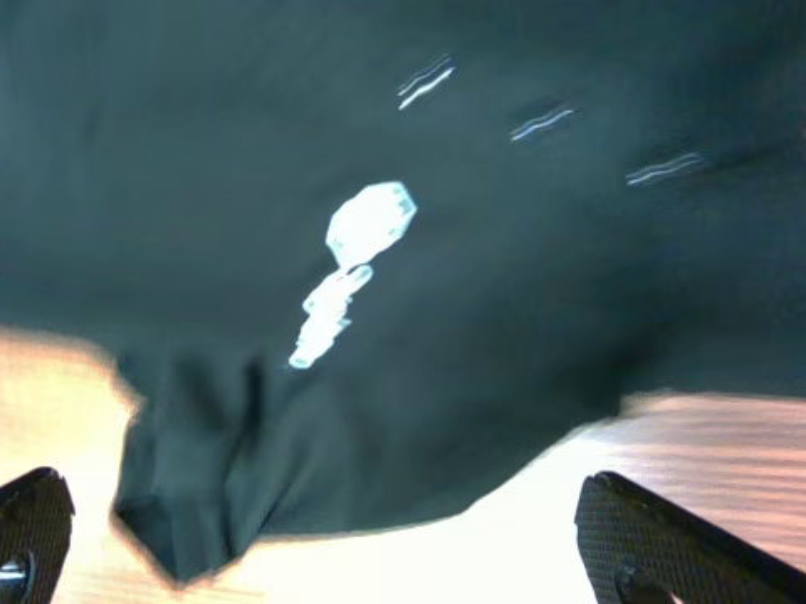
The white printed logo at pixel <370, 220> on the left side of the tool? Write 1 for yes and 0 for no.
0

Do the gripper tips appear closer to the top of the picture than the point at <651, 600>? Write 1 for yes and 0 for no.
1.

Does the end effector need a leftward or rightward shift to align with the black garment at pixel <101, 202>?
Left, I think.

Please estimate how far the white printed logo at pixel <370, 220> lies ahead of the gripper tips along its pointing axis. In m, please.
That'd be 0.139m.

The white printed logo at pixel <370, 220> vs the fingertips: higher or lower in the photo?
The white printed logo at pixel <370, 220> is higher in the photo.

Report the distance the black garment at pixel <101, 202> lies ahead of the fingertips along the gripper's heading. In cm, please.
That'd be 20.5cm.

